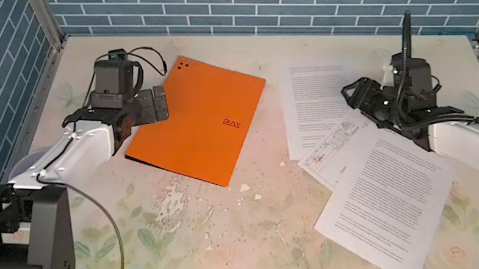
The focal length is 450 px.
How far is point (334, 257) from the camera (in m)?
0.863
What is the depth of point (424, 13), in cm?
123.8
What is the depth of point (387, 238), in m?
0.886
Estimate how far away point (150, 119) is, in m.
0.855
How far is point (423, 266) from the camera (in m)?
0.847
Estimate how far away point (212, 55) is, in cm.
119.8
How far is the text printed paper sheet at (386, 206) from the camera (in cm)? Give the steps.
Opposite edges: (337, 182), (436, 231)
Physical span ≈ 21.6 cm
Span in the image = √((436 - 337)² + (231 - 182)²) = 110 px
Depth = focal length · physical span / span in the image = 450 · 21.6 / 110 = 88.4 cm
